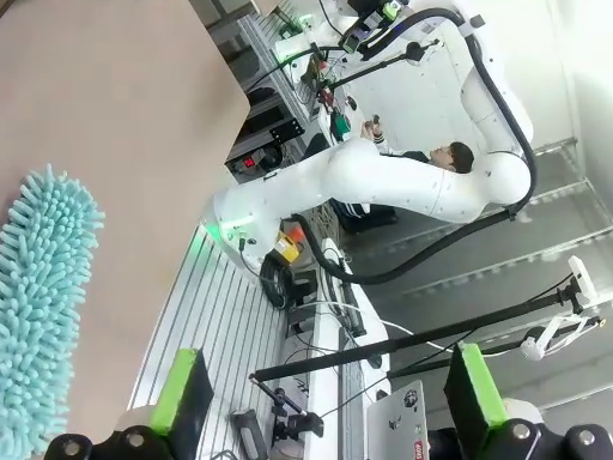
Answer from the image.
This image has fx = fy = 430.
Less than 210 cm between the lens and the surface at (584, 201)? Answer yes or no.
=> No.
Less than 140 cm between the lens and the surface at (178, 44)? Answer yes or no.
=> Yes.
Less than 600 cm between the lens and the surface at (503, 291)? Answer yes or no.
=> Yes.
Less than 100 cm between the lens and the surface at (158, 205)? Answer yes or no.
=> Yes.
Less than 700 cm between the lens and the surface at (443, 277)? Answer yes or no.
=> Yes.
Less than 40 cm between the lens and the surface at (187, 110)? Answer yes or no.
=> No.
